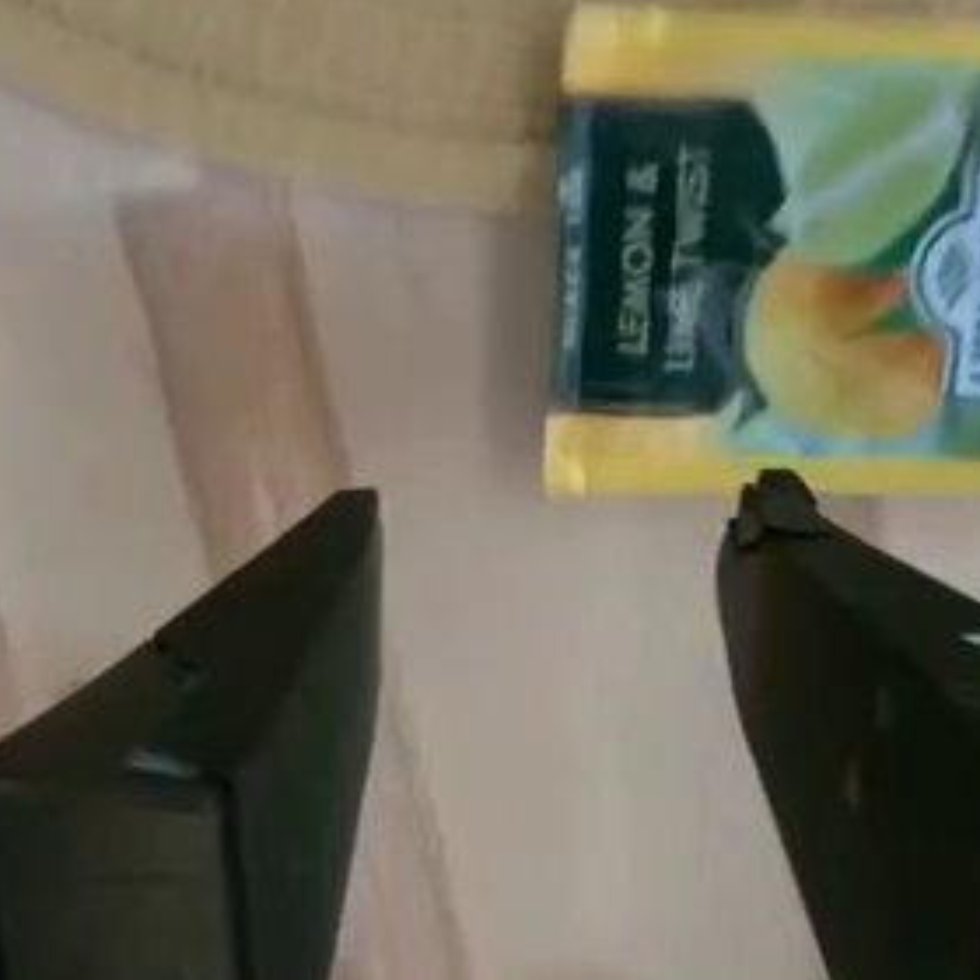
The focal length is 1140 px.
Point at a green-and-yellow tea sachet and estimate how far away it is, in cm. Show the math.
Position in the image: (838, 176)
Opposite edges: (833, 487), (856, 22)
Size in the image = √((856 − 833)² + (487 − 22)²) = 466 px
True size ≈ 6.2 cm
Depth = focal length × true size ÷ size in the image = 1140 × 6.2 ÷ 466 = 15.2 cm
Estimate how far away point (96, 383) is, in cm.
16.3
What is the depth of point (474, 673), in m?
0.171
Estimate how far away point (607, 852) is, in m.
0.176
